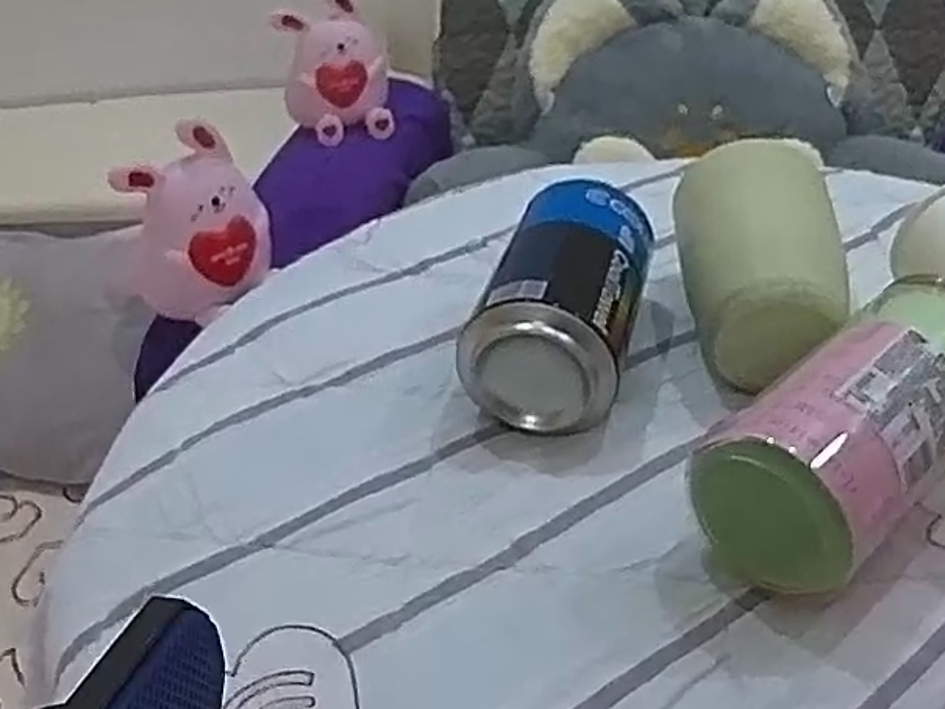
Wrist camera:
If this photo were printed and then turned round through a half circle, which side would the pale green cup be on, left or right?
Left.
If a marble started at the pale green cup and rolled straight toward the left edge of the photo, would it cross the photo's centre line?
Yes.
